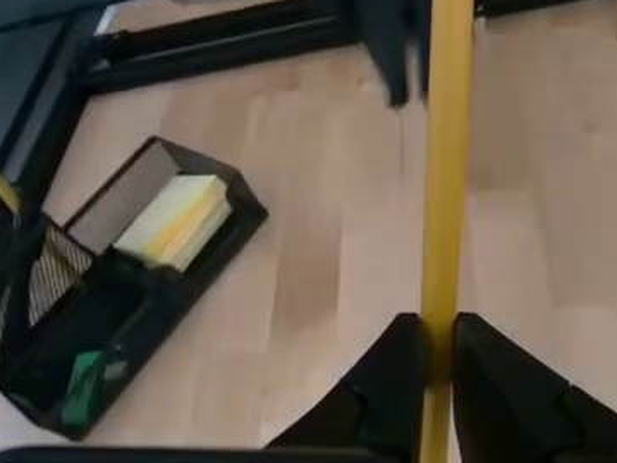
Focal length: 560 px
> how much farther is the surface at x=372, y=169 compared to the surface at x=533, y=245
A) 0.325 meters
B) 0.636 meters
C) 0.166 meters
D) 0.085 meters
D
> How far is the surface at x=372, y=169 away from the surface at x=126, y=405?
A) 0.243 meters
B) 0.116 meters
A
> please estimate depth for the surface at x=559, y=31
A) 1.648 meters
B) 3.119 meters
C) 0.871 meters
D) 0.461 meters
D
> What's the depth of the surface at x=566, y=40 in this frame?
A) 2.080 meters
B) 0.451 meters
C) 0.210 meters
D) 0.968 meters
B
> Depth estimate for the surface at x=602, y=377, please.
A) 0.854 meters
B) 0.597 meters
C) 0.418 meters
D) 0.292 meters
D
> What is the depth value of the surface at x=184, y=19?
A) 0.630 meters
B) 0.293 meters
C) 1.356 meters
A
